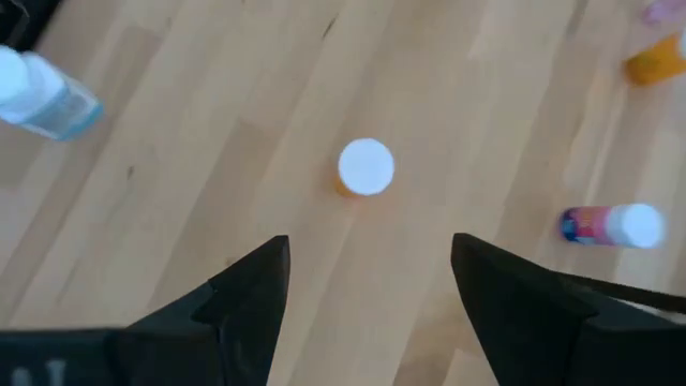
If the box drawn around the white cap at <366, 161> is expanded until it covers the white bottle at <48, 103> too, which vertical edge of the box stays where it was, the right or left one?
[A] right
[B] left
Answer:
[A] right
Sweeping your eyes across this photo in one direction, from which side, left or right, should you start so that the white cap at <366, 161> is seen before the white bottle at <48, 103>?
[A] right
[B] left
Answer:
[A] right
